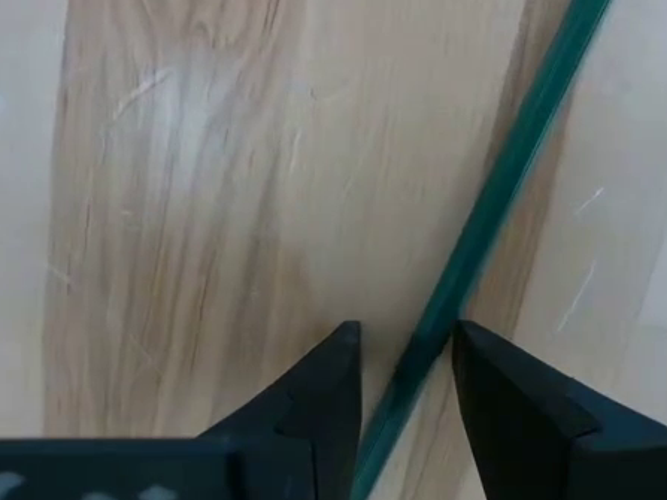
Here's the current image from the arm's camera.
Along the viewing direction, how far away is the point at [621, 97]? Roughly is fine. It's roughly 9 centimetres from the lens.
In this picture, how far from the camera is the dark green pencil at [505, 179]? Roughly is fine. It's about 9 centimetres away.
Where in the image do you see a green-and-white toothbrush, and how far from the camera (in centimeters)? I can't answer that: there isn't a green-and-white toothbrush in the photo.
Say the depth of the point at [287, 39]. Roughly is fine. Around 9 centimetres.
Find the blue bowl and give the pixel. I'd need a view that shows the blue bowl, and this one doesn't.
